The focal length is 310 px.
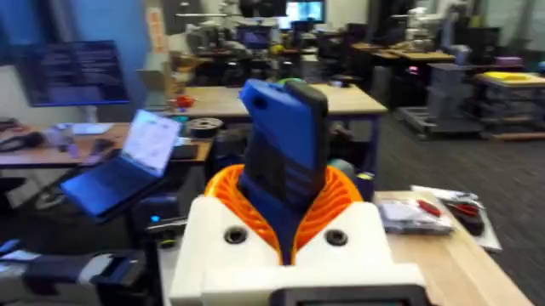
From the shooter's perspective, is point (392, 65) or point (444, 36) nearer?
point (444, 36)

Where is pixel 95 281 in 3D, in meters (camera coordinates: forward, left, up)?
(0.444, 0.257, -0.191)

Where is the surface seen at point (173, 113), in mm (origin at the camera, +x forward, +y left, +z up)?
(2383, 786, 270)

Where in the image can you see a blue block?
(285, 153)

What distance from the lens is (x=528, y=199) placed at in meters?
2.756

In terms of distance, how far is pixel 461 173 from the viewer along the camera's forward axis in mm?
3203

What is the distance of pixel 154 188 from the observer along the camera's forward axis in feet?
3.681

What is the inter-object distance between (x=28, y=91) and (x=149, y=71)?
0.771 metres

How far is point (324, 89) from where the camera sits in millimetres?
3199

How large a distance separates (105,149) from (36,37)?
6.289ft

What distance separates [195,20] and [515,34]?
5255mm

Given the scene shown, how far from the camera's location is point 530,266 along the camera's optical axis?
6.670ft

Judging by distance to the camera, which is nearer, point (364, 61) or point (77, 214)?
point (77, 214)

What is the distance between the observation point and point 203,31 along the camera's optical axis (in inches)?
204.84

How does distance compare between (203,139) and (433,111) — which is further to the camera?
(433,111)

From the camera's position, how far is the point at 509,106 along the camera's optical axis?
411.7cm

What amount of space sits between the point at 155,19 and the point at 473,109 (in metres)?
4.311

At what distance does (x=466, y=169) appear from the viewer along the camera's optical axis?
10.759ft
